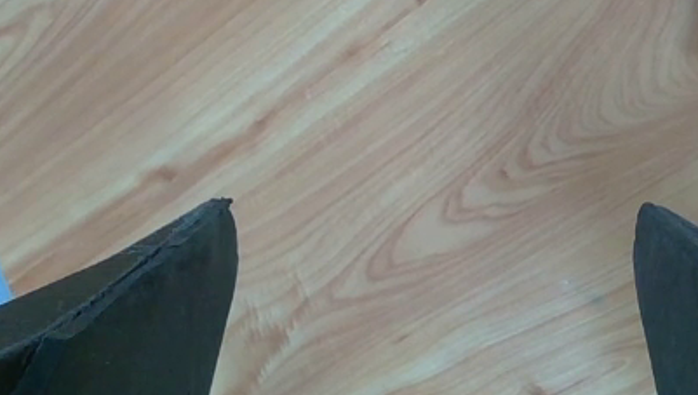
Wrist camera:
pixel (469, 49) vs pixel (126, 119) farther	pixel (126, 119)
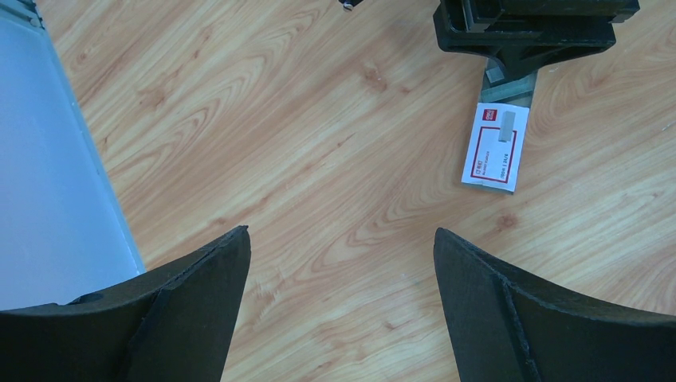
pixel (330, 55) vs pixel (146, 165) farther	pixel (146, 165)
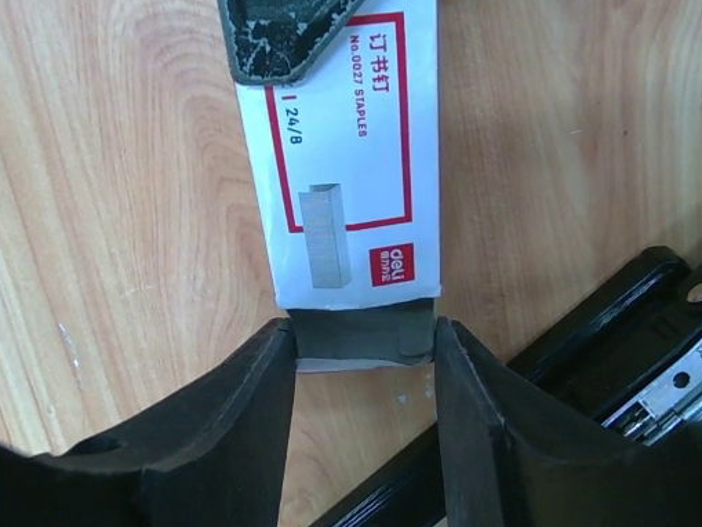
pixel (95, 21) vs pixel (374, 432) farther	pixel (374, 432)
